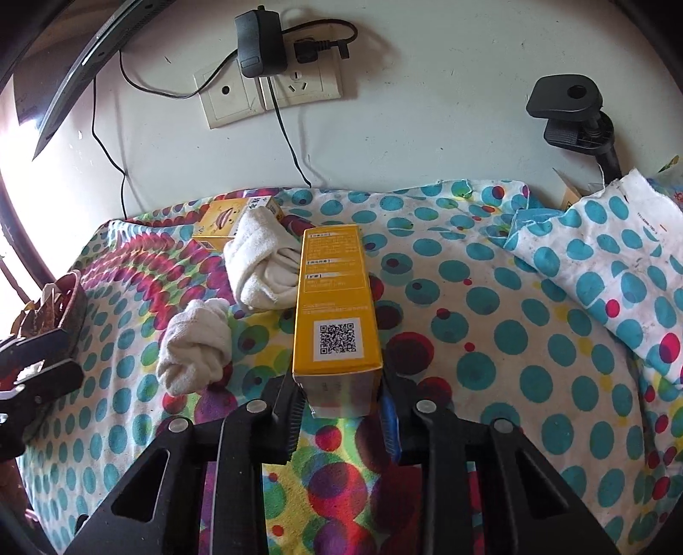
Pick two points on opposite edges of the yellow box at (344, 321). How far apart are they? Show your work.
True span ≈ 2.9 cm
Edges: (295, 321), (376, 321)
Span in the image = 376 - 295 = 81 px
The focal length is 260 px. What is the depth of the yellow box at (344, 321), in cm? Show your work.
Depth = focal length × true span / span in the image = 260 × 2.9 / 81 = 9.3 cm
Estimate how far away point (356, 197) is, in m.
0.28
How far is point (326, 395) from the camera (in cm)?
9.3
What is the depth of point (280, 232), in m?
0.17
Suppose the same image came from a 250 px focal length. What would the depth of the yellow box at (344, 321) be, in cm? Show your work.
Depth = focal length × true span / span in the image = 250 × 2.9 / 81 = 9.0 cm
